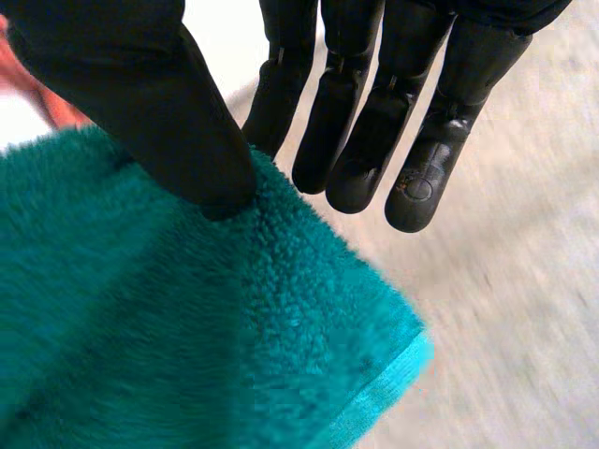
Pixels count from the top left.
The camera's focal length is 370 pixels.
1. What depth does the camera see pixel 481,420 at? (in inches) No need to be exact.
Somewhere near 20 in.
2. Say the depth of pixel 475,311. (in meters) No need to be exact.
Around 0.57 m.
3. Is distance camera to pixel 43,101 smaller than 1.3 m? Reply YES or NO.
YES.
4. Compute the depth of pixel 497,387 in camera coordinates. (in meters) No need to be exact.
0.52 m or so.
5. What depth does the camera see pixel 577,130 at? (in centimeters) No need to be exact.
Its depth is about 60 cm.
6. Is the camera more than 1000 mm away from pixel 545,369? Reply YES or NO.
NO.
